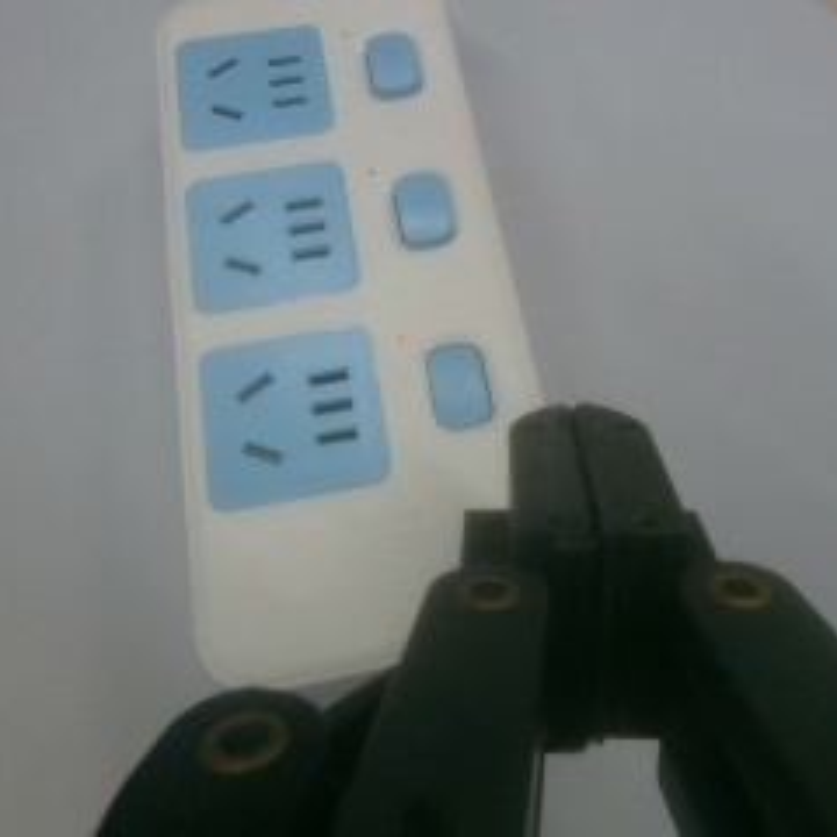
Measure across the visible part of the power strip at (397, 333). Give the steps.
Actual size ≈ 7.0 cm
Edges: (175, 348), (523, 325)
Size in pixels = √((523 - 175)² + (348 - 325)²) = 349 px
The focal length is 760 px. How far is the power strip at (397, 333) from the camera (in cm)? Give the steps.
Distance from the camera = focal length × actual size / size in pixels = 760 × 7.0 / 349 = 15.2 cm
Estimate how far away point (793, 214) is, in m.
0.20
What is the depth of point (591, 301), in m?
0.19
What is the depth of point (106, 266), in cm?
19.1
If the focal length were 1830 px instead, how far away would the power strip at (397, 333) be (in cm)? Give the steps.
Distance from the camera = focal length × actual size / size in pixels = 1830 × 7.0 / 349 = 36.7 cm
